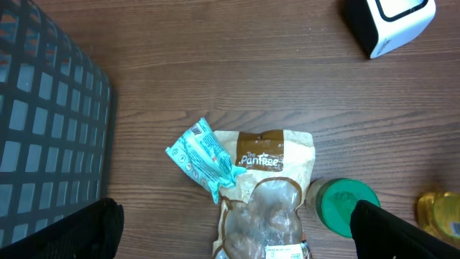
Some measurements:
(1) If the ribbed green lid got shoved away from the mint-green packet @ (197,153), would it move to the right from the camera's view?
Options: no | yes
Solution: yes
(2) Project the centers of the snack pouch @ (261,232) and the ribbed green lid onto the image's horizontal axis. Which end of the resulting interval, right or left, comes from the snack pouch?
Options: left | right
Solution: left
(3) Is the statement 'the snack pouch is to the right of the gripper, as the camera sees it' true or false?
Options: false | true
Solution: true
